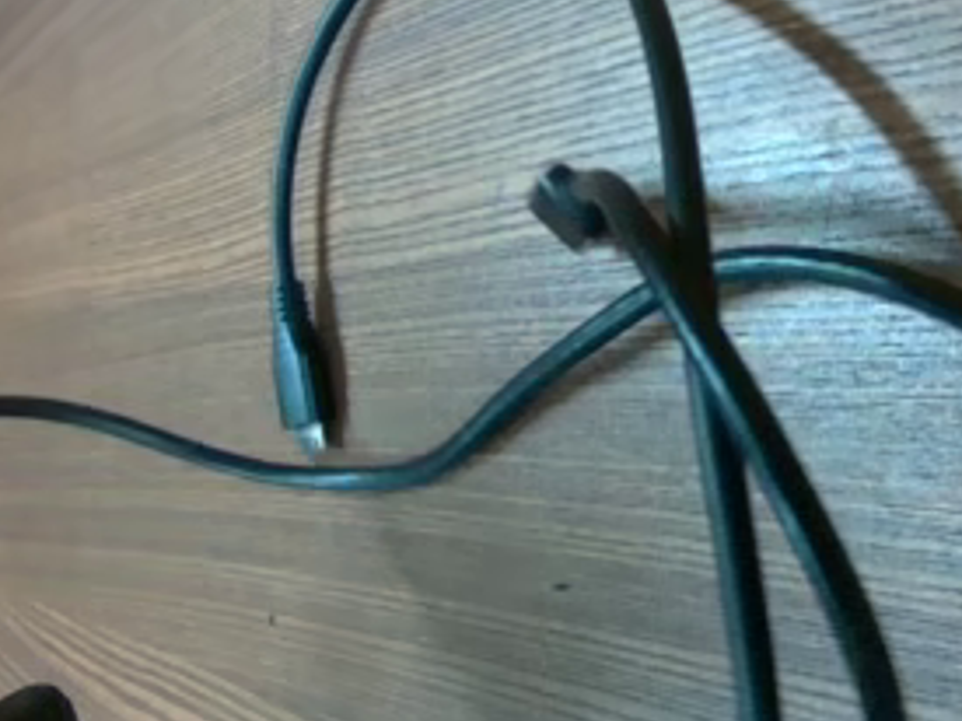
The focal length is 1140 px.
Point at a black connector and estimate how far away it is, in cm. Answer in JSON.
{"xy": [295, 348], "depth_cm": 29.7}
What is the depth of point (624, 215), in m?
0.206
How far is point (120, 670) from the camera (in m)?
0.397
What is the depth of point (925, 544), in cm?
17.3
